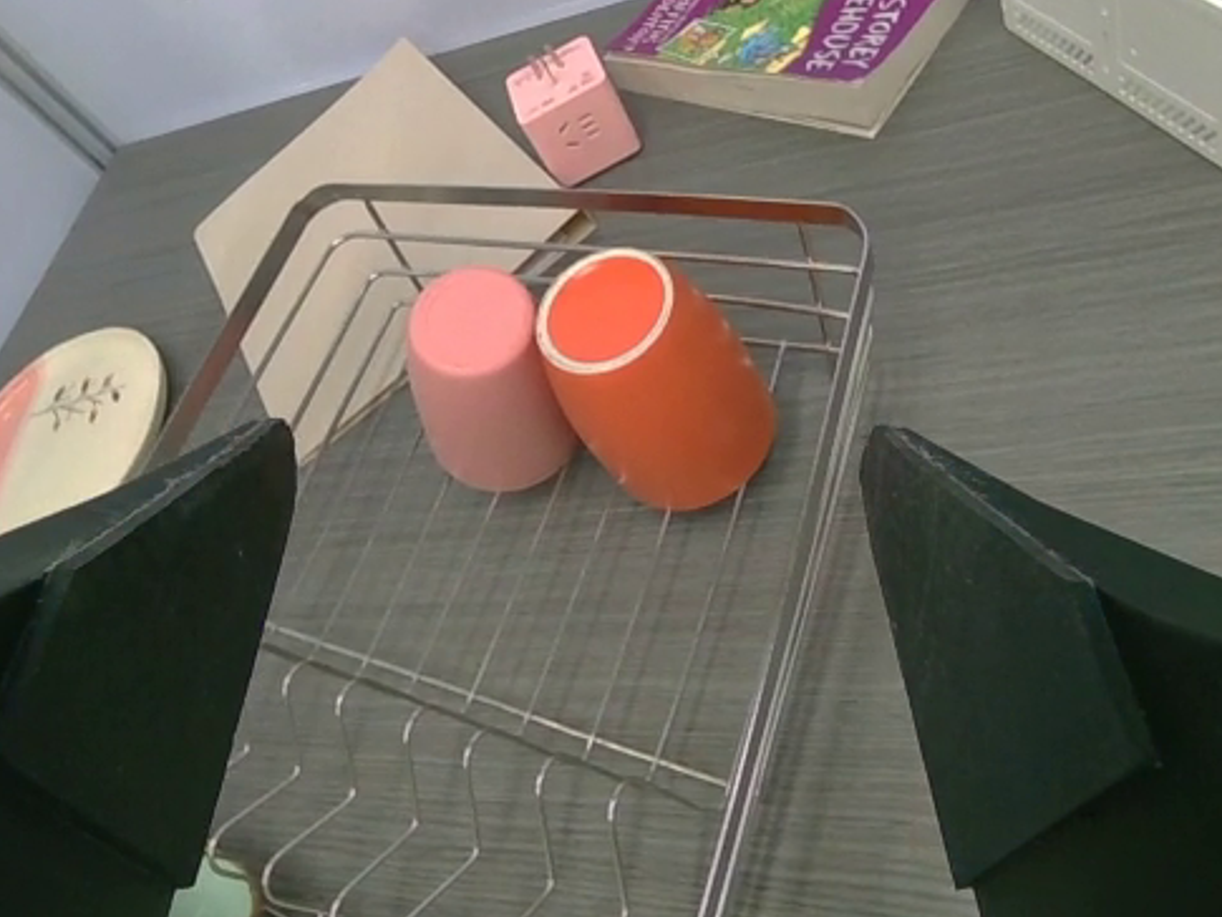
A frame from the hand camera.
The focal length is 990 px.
What gripper opening do I need for the orange cup located at (663, 391)? Report lengths in millimetres.
74
Could you tell me how long the orange cup located at (663, 391) is in the real world? Report lengths in millimetres.
121
What's the distance from my viewpoint to the pink cup located at (500, 434)? Report lengths in millimetres.
434
Tell me how far into the scene the orange cup located at (663, 391) sits, measured from the camera. Report lengths in millimetres.
374
